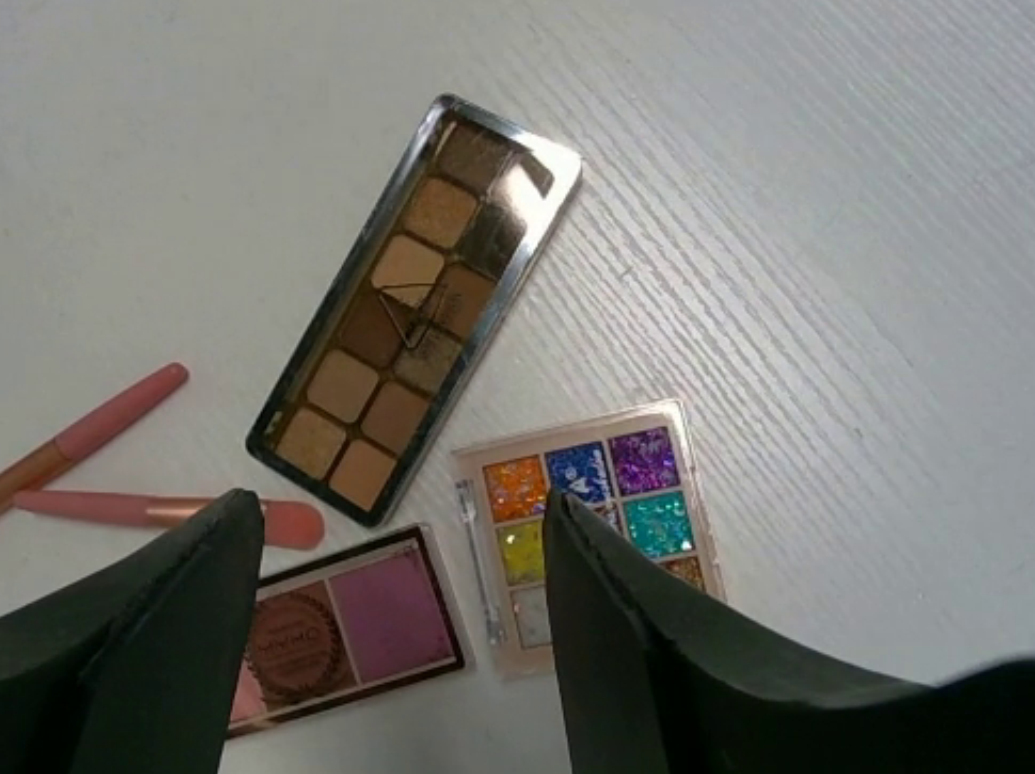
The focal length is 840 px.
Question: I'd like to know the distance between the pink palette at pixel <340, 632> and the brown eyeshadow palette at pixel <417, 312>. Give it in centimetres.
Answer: around 10.3 centimetres

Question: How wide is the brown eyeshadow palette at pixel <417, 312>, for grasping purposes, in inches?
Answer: around 2.1 inches

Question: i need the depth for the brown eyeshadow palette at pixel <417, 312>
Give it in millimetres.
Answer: around 262 millimetres

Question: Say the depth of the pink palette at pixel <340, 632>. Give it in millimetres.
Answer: around 262 millimetres

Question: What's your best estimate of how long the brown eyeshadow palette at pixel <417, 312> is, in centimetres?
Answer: around 13.1 centimetres

